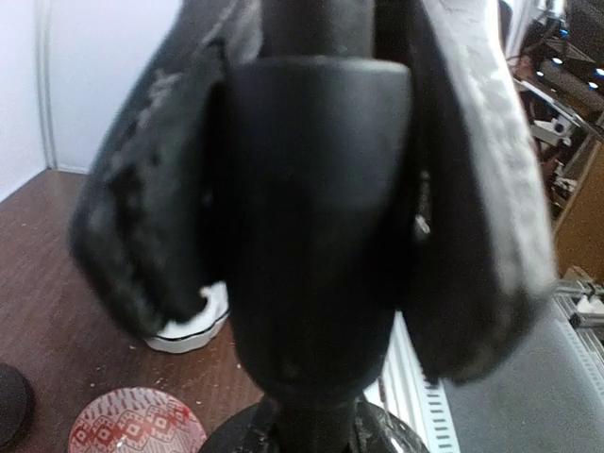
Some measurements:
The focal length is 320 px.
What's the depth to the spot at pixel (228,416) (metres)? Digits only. 0.276
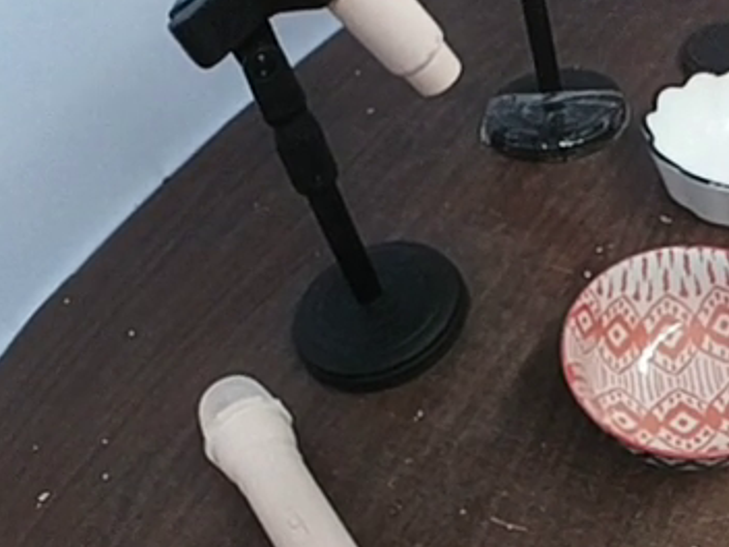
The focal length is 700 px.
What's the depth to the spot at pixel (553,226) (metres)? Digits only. 0.436
